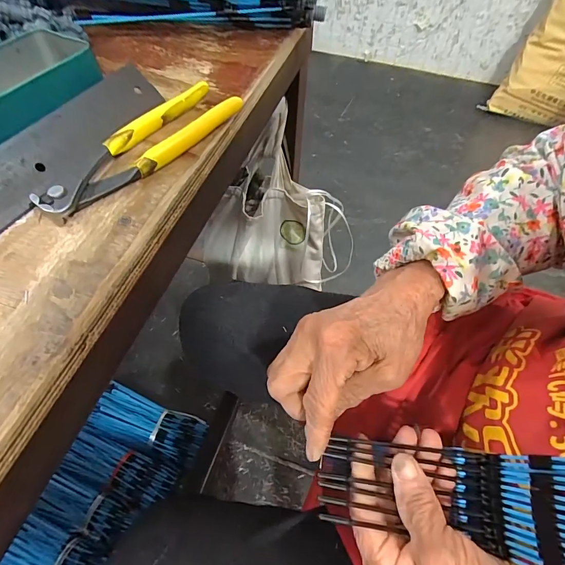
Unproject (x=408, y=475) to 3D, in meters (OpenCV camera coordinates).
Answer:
(0.078, 0.120, 0.212)

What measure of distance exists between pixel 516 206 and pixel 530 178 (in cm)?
3.0

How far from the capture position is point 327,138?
5.036 feet

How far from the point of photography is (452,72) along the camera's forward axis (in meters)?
1.951

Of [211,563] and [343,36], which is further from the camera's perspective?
[343,36]

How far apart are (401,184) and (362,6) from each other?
1.211 metres

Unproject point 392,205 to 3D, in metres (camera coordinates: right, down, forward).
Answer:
(0.437, -0.305, 1.353)

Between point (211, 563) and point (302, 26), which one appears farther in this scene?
point (302, 26)

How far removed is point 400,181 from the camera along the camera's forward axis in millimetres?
1478

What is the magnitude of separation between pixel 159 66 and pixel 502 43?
225.0 cm

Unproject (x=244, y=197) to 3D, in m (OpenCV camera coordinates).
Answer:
(-0.067, -0.152, 0.610)

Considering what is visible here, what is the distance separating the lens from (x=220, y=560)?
25.8 centimetres

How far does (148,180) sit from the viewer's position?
238 millimetres

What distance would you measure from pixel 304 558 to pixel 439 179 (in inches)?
59.88

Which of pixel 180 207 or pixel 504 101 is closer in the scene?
pixel 180 207

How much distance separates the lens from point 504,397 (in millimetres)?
252

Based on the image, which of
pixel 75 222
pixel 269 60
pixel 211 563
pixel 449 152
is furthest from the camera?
pixel 449 152

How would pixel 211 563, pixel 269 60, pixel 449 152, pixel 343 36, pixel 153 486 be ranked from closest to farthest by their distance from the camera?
pixel 211 563 < pixel 269 60 < pixel 153 486 < pixel 449 152 < pixel 343 36

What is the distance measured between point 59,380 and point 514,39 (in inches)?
98.73

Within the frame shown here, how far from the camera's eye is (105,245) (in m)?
0.208

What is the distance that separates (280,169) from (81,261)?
0.430 metres

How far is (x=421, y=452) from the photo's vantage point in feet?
0.765

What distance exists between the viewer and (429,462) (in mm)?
231
